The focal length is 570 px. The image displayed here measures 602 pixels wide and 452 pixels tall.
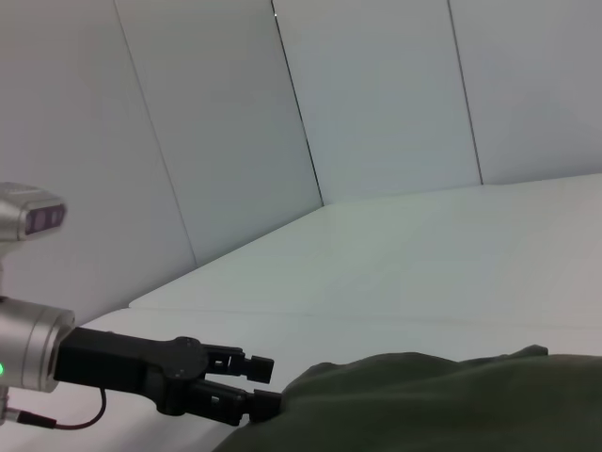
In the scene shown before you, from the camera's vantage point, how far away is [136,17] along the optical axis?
101.8 centimetres

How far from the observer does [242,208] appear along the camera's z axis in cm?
118.8

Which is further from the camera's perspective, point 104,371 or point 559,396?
point 104,371

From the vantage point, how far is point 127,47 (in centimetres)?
100.2

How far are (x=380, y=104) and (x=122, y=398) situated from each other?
0.809 m

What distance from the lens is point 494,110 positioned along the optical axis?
3.390 feet

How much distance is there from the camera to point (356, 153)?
1.259 meters

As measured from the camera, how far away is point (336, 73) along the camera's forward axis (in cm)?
121.9

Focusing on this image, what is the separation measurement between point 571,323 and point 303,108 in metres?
0.932

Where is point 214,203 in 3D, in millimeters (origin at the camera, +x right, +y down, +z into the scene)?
(-182, -47, 1135)

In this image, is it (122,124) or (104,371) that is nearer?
(104,371)

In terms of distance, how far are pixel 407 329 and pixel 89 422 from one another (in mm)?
306

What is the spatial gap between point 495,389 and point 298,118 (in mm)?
1027

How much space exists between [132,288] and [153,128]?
0.290 meters

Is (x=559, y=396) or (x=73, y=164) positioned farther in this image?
(x=73, y=164)

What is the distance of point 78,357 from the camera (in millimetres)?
407

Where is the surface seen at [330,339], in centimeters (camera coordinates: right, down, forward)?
(2.5, 11.3, 57.8)

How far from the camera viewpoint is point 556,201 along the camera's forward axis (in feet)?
2.841

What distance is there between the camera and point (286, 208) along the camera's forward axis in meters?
1.285

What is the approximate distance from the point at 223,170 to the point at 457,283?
64.2cm

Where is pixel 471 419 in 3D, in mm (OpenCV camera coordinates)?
(103, 119, 357)

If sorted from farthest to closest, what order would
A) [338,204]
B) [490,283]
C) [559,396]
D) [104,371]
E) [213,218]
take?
[338,204]
[213,218]
[490,283]
[104,371]
[559,396]

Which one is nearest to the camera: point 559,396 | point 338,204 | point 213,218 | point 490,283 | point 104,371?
point 559,396
